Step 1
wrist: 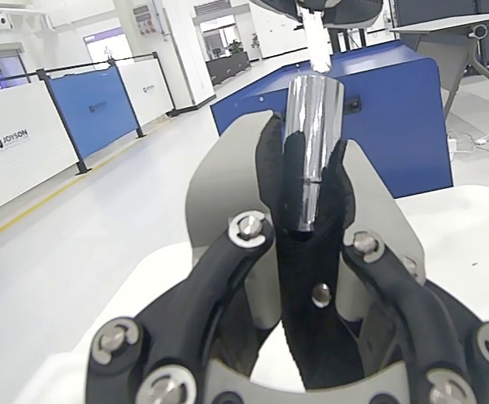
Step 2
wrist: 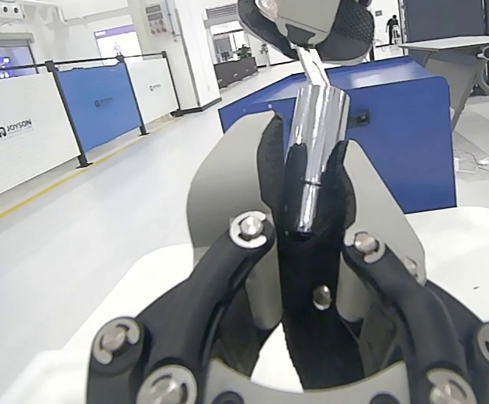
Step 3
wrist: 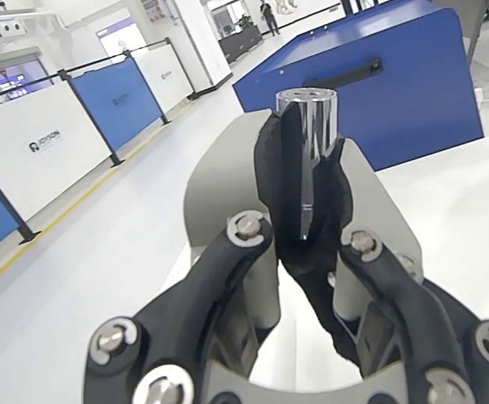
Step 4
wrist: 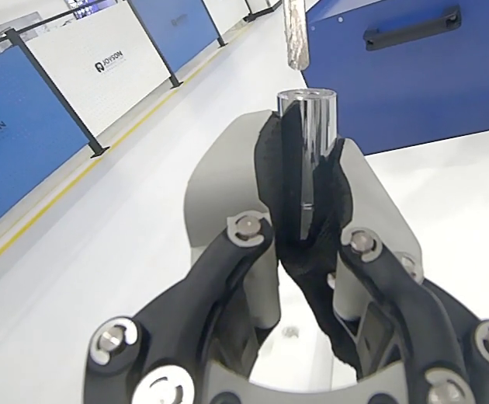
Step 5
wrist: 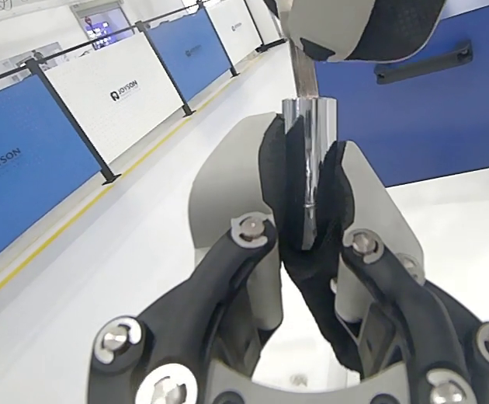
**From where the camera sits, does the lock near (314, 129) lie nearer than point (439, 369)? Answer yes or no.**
no

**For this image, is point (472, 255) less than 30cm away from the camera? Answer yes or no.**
no

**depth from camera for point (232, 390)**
The depth of point (232, 390) is 7.0cm.

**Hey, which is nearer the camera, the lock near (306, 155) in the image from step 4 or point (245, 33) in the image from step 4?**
Between the lock near (306, 155) in the image from step 4 and point (245, 33) in the image from step 4, the one more in the foreground is the lock near (306, 155) in the image from step 4.

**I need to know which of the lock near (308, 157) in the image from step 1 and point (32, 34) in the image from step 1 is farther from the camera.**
Between the lock near (308, 157) in the image from step 1 and point (32, 34) in the image from step 1, the more distant from the lens is point (32, 34) in the image from step 1.

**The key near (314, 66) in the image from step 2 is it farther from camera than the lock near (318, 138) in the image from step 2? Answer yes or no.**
yes

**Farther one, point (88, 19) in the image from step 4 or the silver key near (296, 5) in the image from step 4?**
Comparing point (88, 19) in the image from step 4 with the silver key near (296, 5) in the image from step 4, the object at greater depth is point (88, 19) in the image from step 4.

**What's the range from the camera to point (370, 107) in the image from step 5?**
Measured from the camera, point (370, 107) in the image from step 5 is 57.6cm away.

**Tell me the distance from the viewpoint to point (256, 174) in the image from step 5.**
Point (256, 174) in the image from step 5 is at a depth of 10.5cm.

